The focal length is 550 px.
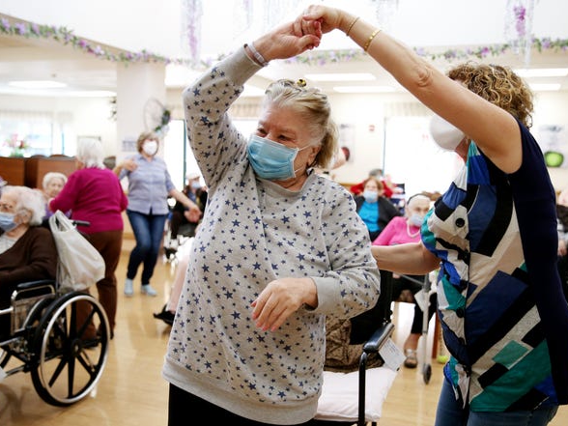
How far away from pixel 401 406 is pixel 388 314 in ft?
3.67

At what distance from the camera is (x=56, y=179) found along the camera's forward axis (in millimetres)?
4284

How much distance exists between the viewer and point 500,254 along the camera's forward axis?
3.58 ft

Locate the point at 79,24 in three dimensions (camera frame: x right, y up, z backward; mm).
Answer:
(-2312, 2133, -6281)

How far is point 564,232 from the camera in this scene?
538cm

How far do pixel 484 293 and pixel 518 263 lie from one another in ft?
0.30

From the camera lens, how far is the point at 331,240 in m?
1.21

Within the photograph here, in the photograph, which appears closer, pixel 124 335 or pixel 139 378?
pixel 139 378

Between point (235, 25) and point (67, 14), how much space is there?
194 cm

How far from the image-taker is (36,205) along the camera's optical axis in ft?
10.0

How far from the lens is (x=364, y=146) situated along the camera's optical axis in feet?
40.6

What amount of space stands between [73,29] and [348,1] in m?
3.13

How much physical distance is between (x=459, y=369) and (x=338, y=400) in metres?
0.89

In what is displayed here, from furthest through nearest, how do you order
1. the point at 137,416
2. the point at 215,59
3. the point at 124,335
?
the point at 215,59 → the point at 124,335 → the point at 137,416

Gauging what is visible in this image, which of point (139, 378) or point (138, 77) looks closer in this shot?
point (139, 378)

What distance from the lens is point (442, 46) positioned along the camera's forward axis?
661 centimetres

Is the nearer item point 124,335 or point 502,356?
point 502,356

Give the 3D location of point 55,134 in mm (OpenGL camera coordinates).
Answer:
(-6616, 2267, -16086)

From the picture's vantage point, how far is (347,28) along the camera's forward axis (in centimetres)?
106

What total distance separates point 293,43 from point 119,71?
291 inches

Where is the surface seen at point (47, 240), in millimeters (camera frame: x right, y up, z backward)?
(-1291, -148, -3038)

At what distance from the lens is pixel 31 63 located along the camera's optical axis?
31.5 feet

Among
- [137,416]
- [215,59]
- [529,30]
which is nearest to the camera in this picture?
[137,416]
